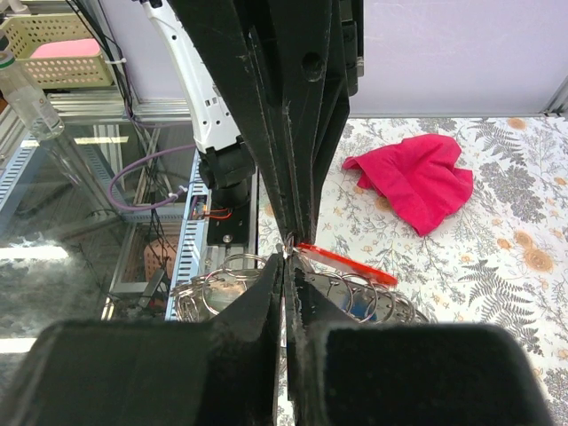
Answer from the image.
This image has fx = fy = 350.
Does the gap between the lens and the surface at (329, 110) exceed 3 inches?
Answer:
yes
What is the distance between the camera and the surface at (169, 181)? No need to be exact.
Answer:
The depth is 67 centimetres.
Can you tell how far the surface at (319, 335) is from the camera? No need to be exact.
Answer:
4 centimetres.
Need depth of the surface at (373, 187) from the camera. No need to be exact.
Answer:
It's about 66 centimetres away.
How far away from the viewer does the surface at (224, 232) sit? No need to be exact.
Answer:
Looks like 59 centimetres.
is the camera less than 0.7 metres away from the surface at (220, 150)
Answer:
yes
